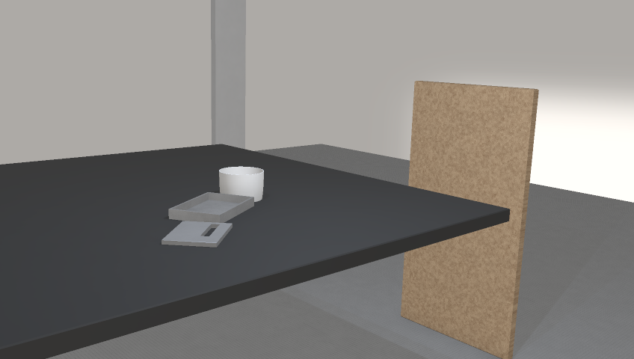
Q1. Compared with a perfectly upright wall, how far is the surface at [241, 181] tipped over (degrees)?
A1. 1 deg

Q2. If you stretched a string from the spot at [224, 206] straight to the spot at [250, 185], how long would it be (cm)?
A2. 8 centimeters

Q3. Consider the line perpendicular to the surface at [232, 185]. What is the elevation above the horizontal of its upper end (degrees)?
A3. 2 deg

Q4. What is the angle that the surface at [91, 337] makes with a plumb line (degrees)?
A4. 0 deg

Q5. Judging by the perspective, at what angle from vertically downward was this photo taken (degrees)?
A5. 78 deg

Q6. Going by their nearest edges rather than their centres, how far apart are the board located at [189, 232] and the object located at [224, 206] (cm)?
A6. 1 centimeter

